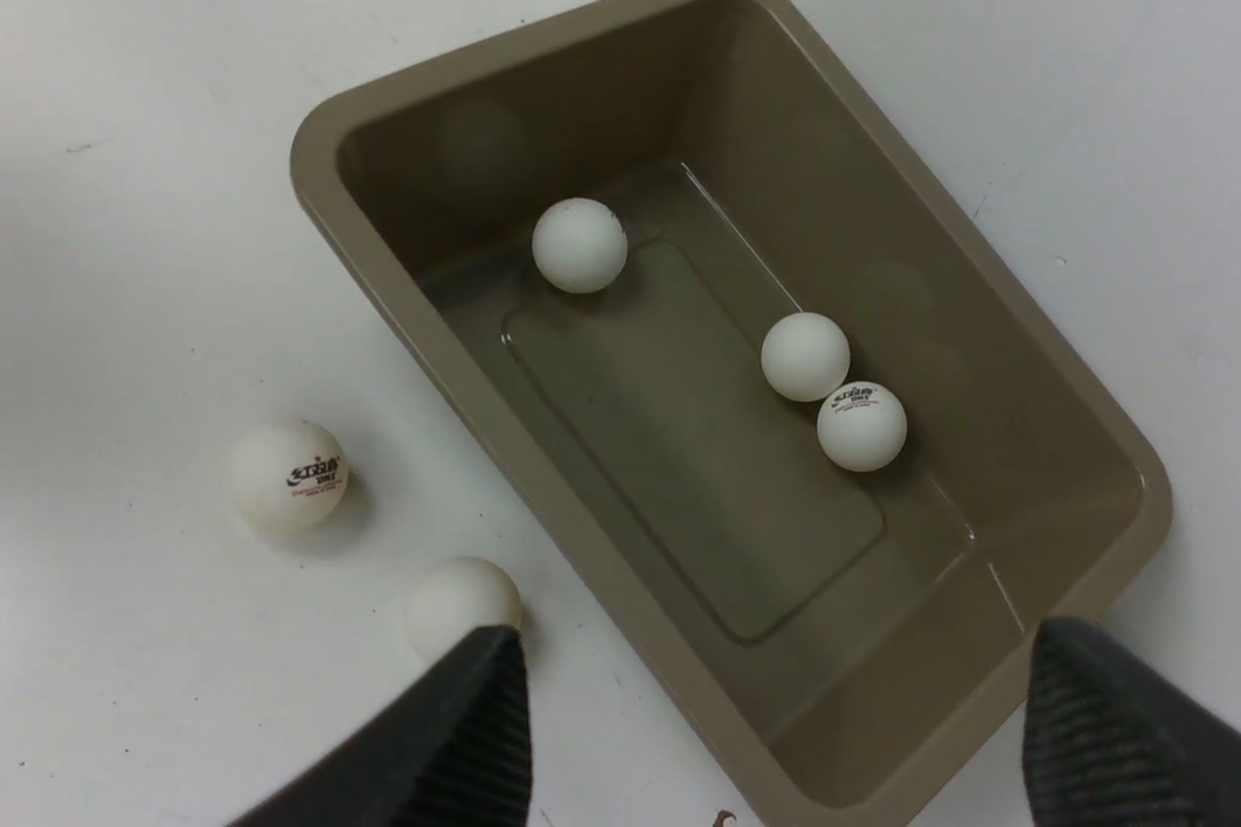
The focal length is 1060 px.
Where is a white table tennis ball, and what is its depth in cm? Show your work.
Location: (580, 247)
Opposite edges: (545, 211), (614, 280)
Size in pixels = √((614 - 545)² + (280 - 211)²) = 98 px
Physical size ≈ 4.0 cm
Depth = focal length × physical size / size in pixels = 1060 × 4.0 / 98 = 43.3 cm
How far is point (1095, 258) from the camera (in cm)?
42.4
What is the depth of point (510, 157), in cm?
43.3
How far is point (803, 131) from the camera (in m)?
0.47
